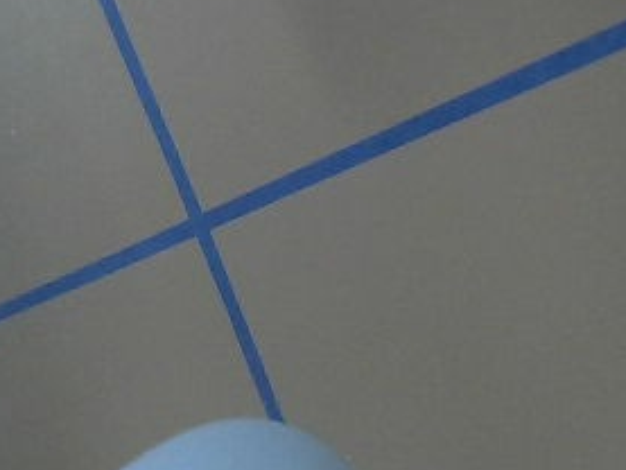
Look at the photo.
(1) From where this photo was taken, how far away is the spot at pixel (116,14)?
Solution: about 55.4 centimeters
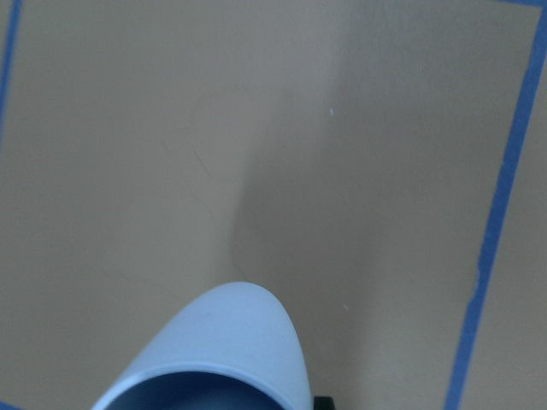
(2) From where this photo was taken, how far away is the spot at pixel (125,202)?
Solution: about 31.8 centimeters
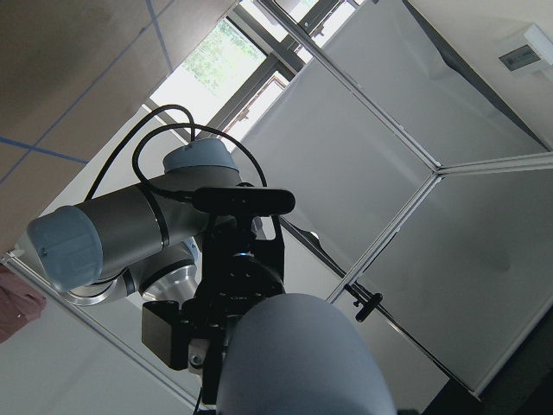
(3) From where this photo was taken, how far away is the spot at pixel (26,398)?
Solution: about 246.2 centimeters
